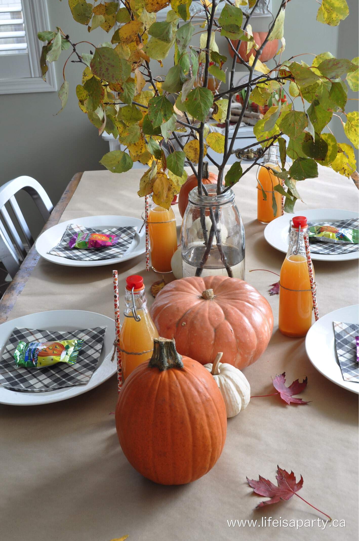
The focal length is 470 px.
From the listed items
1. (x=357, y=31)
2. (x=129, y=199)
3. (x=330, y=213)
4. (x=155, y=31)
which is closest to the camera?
(x=155, y=31)

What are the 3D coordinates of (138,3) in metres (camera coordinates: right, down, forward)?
(-0.05, -0.35, 0.62)

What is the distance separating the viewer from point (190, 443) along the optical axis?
58 centimetres

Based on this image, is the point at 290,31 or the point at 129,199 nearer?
the point at 129,199

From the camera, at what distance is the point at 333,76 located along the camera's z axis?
0.56m

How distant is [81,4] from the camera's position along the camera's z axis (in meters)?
0.61

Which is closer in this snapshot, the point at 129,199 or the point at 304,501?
the point at 304,501

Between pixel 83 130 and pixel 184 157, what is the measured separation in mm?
2737

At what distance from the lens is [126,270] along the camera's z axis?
3.97 feet

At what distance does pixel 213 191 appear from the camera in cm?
92

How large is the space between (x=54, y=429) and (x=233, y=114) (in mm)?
2338

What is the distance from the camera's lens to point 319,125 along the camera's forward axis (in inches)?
23.7

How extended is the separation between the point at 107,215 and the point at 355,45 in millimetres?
2342

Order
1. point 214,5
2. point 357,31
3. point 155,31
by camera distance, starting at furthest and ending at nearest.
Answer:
point 357,31
point 214,5
point 155,31

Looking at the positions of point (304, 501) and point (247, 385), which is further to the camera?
point (247, 385)

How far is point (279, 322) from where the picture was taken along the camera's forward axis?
0.91 metres

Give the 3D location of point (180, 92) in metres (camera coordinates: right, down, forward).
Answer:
(0.00, -0.23, 0.60)

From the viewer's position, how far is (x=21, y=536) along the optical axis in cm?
55

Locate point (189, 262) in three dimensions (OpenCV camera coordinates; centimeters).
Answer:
(2, -2, 94)

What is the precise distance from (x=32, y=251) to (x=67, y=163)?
7.17ft

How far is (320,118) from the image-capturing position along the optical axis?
59 cm

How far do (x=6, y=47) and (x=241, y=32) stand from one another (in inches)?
115

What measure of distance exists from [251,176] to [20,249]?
92 centimetres
